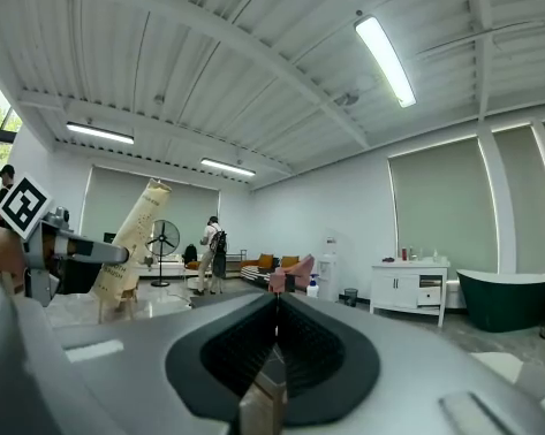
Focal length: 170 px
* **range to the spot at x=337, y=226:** 330 cm
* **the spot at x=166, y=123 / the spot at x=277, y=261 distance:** 381 cm
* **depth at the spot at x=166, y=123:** 237 cm
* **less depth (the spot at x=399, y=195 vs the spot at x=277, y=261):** The spot at x=399, y=195
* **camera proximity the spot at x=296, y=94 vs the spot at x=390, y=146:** The spot at x=296, y=94
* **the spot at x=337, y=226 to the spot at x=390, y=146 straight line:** 180 cm
